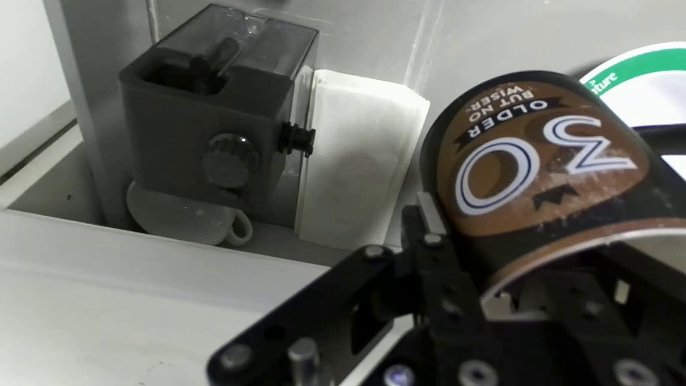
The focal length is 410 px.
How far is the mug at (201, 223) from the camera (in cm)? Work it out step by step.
Real size ≈ 12.1 cm
Opposite edges: (126, 203), (250, 237)
Size in the image = sqrt((250 - 126)^2 + (237 - 203)^2) = 129 px
Depth = focal length * real size / size in the image = 410 * 12.1 / 129 = 38.5 cm
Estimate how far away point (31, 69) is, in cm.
35.2
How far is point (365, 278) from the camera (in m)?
0.109
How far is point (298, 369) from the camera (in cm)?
8.5
